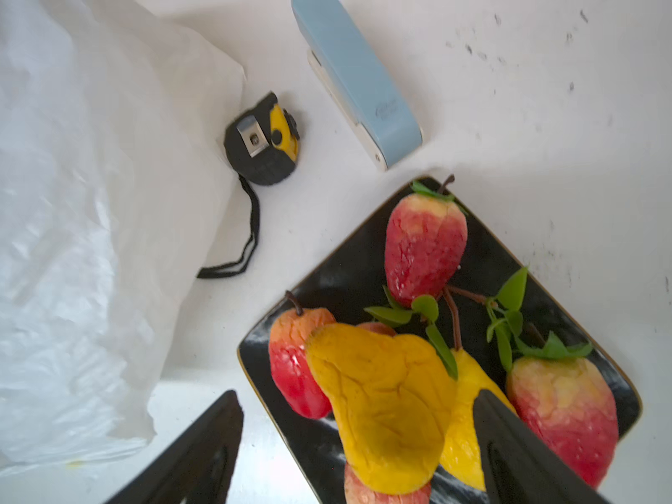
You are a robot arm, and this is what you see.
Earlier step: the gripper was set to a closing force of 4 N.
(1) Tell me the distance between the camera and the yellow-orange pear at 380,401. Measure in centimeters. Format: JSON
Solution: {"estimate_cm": 13.2}
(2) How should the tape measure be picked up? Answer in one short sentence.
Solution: Grip it by its case and keep the wrist strap from snagging.
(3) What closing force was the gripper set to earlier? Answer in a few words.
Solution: 4 N
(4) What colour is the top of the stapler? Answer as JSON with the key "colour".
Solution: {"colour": "light blue"}
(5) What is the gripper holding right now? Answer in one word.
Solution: Nothing
